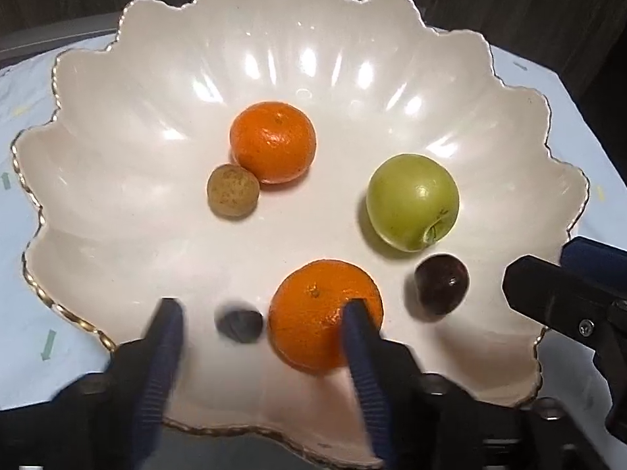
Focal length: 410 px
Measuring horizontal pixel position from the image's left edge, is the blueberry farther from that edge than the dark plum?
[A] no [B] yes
A
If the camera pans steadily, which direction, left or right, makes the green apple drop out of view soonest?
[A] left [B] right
A
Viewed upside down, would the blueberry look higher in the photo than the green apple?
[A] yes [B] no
A
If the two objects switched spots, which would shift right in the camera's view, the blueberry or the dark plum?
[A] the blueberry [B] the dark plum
A
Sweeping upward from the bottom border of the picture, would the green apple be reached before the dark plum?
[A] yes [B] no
B
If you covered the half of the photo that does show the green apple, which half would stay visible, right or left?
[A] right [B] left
B
